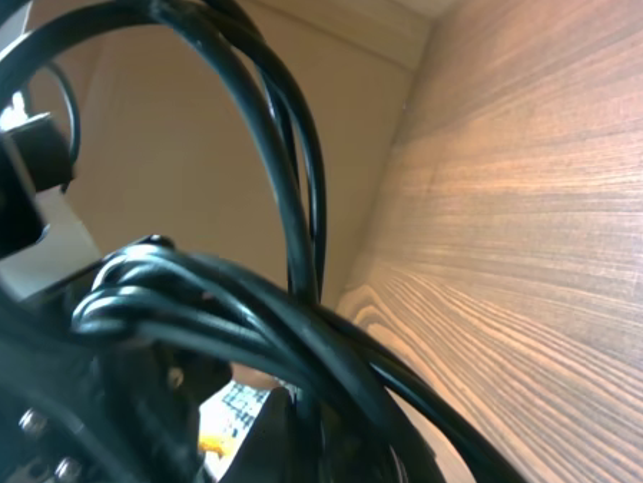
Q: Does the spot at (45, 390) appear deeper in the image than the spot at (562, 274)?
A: No
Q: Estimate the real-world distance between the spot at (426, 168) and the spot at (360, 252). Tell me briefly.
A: The real-world distance between the spot at (426, 168) and the spot at (360, 252) is approximately 25 centimetres.
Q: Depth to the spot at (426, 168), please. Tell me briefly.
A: Seen from the camera, the spot at (426, 168) lies at a depth of 75 centimetres.
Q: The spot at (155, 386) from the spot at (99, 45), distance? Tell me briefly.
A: The spot at (155, 386) and the spot at (99, 45) are 93 centimetres apart.
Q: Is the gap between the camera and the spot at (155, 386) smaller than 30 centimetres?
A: Yes
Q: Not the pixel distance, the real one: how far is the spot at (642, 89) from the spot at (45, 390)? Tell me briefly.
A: Straight-line distance, the spot at (642, 89) to the spot at (45, 390): 45 centimetres.
